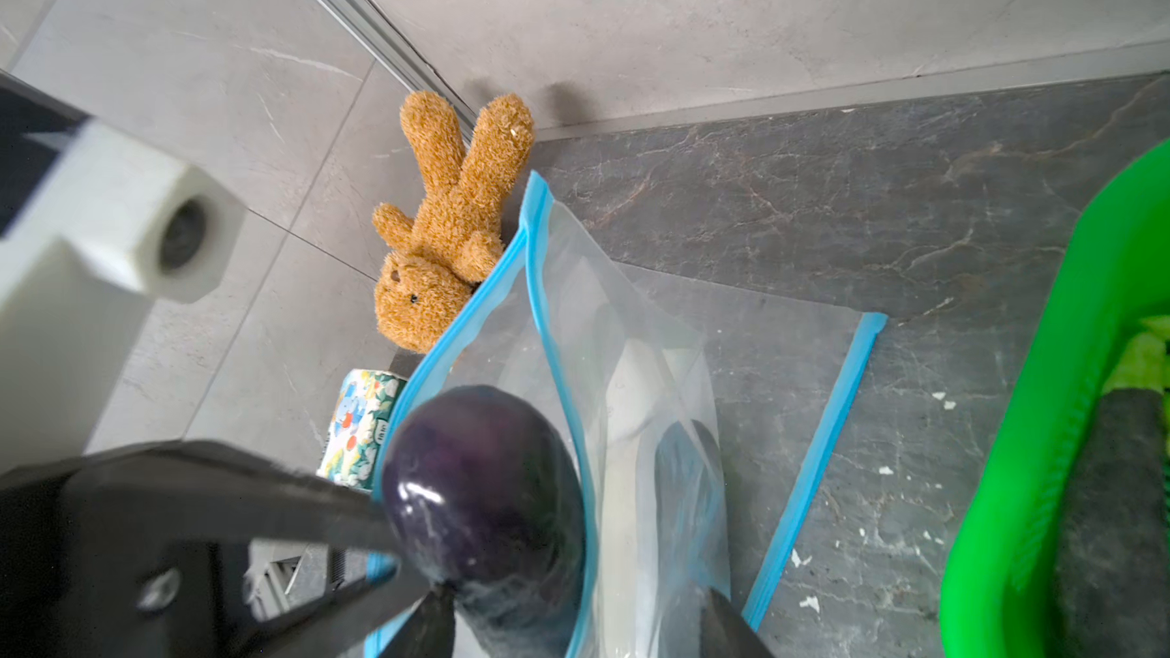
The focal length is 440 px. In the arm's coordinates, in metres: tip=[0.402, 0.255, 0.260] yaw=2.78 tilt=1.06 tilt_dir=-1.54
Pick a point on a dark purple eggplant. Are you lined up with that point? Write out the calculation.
Dark purple eggplant: pixel (486, 490)
Where the gripper would land if lowered straight down: (797, 609)
Offset right in the image ≈ -0.005 m
Offset up in the image ≈ 0.019 m
Image right, in the arm's axes = (cos(yaw), sin(yaw)) = (cos(2.78), sin(2.78)) = (-0.935, 0.354)
Image up, in the arm's axes = (-sin(yaw), cos(yaw)) = (-0.354, -0.935)
Move = offset right × image right + offset up × image up = -0.005 × (-0.935, 0.354) + 0.019 × (-0.354, -0.935) = (-0.002, -0.020) m
New position = tip + move = (0.402, 0.255) + (-0.002, -0.020) = (0.400, 0.235) m
Distance to move = √((-0.002)² + (-0.020)²) = 0.02010 m
Lined up (within 0.02 m)? 0.02010 ≥ 0.02, so no
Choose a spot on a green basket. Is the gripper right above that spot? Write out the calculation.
Green basket: pixel (1062, 375)
Where the gripper would land if lowered straight down: (797, 609)
Offset right in the image ≈ 0.131 m
Offset up in the image ≈ 0.078 m
Image right, in the arm's axes = (cos(yaw), sin(yaw)) = (cos(2.78), sin(2.78)) = (-0.935, 0.354)
Image up, in the arm's axes = (-sin(yaw), cos(yaw)) = (-0.354, -0.935)
Move = offset right × image right + offset up × image up = 0.131 × (-0.935, 0.354) + 0.078 × (-0.354, -0.935) = (-0.150, -0.027) m
New position = tip + move = (0.402, 0.255) + (-0.150, -0.027) = (0.252, 0.228) m
Distance to move = √((-0.150)² + (-0.027)²) = 0.152 m
Lined up (within 0.02 m)? 0.152 ≥ 0.02, so no
